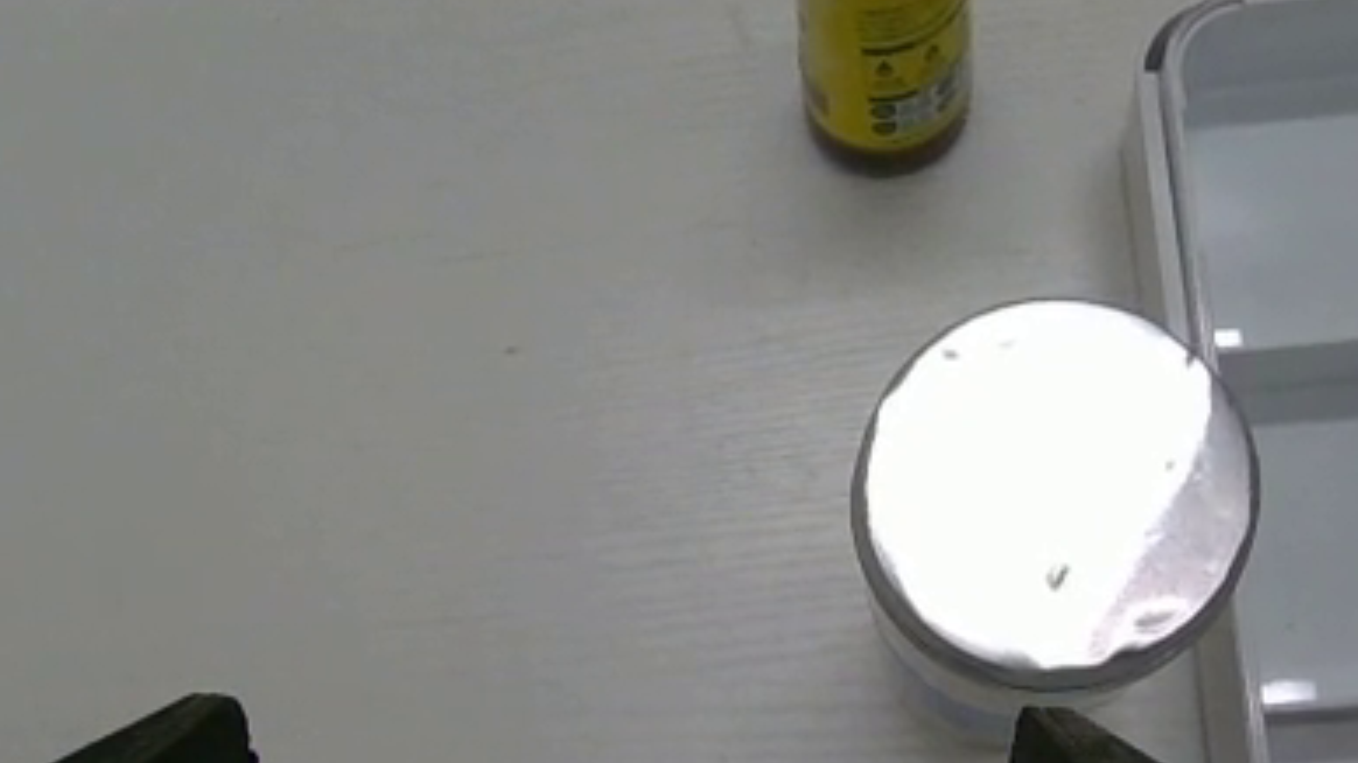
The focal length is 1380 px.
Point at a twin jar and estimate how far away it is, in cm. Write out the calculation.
Location: (1048, 502)
Opposite edges: (872, 590), (1232, 410)
Span in pixels = √((1232 - 872)² + (590 - 410)²) = 402 px
Physical span ≈ 5.7 cm
Depth = focal length × physical span / span in pixels = 1380 × 5.7 / 402 = 19.6 cm
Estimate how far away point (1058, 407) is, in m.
0.199
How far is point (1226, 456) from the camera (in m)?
0.194
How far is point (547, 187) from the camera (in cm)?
38.4
